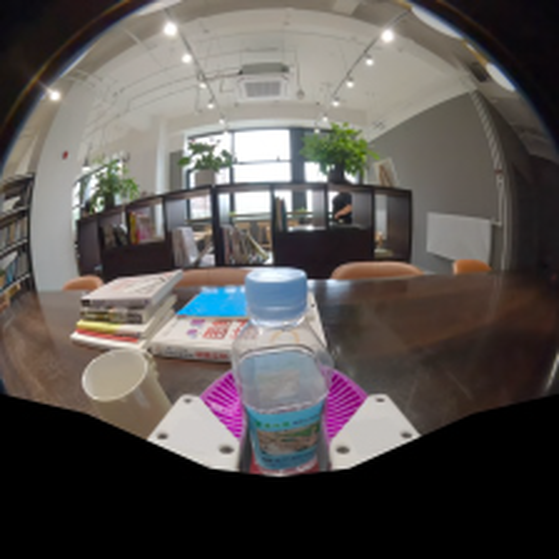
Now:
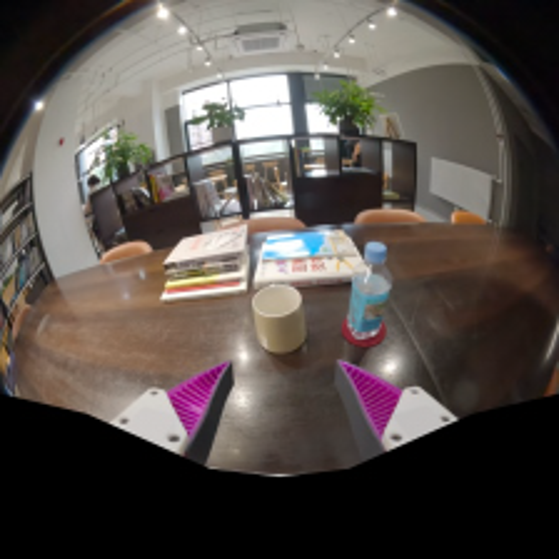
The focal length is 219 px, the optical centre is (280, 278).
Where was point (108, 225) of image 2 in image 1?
[89, 258]
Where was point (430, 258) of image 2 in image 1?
[431, 318]
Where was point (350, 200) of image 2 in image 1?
[337, 259]
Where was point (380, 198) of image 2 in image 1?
[371, 256]
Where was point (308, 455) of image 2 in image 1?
out of view
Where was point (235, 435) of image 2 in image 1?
out of view
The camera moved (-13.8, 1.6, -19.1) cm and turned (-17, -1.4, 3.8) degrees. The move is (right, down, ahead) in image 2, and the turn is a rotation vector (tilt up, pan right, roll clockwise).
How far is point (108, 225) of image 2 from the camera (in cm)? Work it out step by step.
In image 1: (89, 258)
Lens distortion: too large to triangulate
Depth by eye ~ 166.7 cm
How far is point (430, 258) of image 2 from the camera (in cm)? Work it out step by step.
In image 1: (431, 318)
Lens distortion: too large to triangulate
Depth by eye ~ 57.2 cm
